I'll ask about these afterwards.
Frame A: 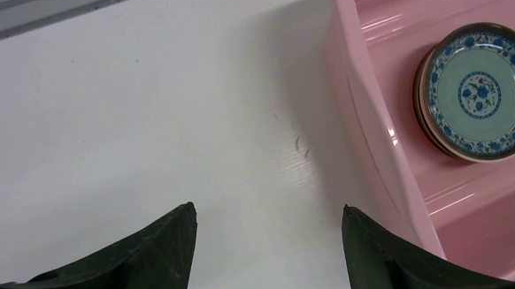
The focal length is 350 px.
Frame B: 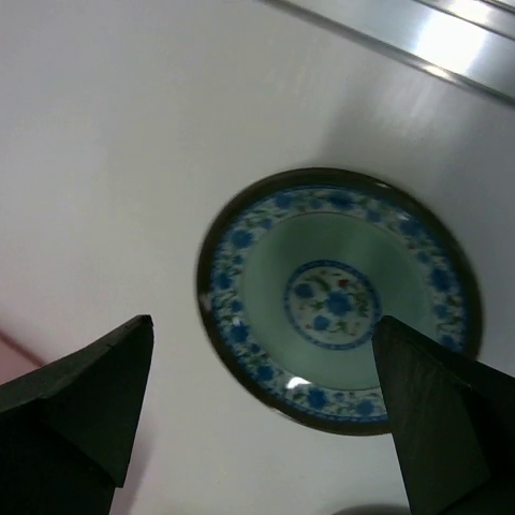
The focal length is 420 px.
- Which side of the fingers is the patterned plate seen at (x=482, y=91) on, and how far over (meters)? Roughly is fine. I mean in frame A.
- Estimate: 0.23 metres right.
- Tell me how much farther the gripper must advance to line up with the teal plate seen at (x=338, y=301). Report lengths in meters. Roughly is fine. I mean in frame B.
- Approx. 0.05 metres.
